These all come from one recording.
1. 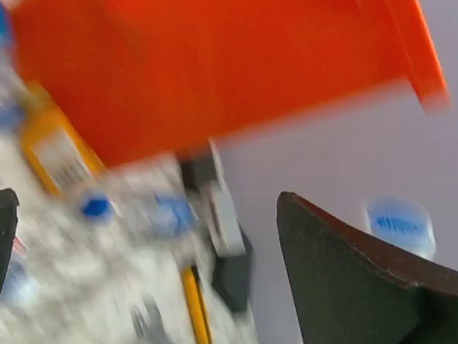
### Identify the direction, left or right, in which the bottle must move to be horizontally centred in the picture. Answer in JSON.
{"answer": "right"}

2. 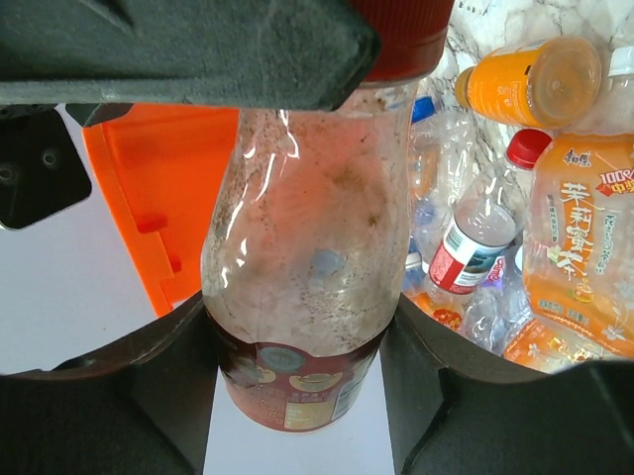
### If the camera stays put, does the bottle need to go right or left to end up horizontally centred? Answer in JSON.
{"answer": "left"}

